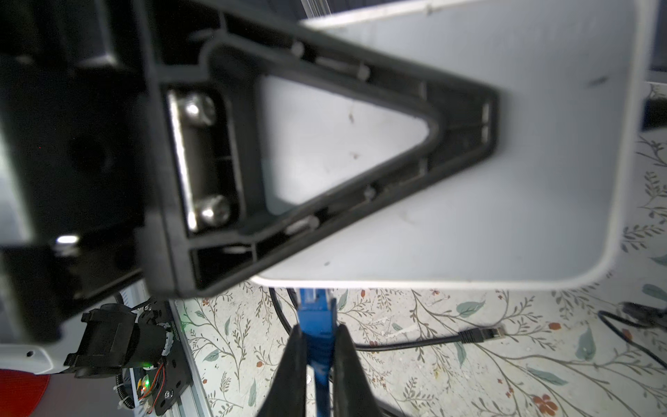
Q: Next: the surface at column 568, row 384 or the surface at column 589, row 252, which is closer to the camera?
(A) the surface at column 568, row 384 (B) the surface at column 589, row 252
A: B
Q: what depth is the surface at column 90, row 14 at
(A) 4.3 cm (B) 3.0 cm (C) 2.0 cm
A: A
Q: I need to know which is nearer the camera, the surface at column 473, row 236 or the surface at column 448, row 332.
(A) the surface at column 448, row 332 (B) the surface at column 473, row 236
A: B
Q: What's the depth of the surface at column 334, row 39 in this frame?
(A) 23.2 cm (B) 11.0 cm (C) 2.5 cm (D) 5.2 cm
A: D
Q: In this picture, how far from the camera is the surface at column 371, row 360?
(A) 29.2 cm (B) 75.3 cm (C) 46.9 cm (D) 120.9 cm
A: A
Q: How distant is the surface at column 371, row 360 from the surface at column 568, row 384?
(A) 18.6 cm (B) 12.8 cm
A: A
